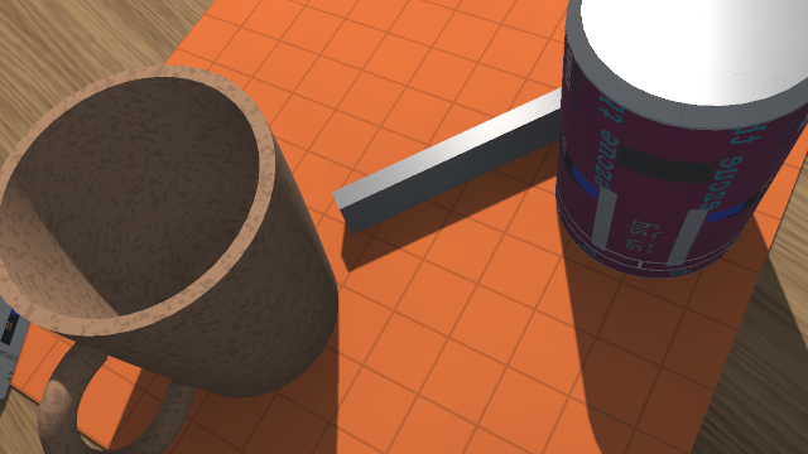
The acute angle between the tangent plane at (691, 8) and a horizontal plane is 0 deg.
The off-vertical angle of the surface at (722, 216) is 0 deg.
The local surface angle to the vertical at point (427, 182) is 0 deg.
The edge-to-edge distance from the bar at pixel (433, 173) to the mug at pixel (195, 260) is 0.013 m.
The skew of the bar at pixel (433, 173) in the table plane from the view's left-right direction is 23 deg.
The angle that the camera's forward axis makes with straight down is 28 deg.
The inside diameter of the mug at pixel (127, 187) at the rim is 0.080 m.
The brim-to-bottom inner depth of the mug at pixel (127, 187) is 0.100 m.
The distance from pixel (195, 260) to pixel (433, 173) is 0.109 m.
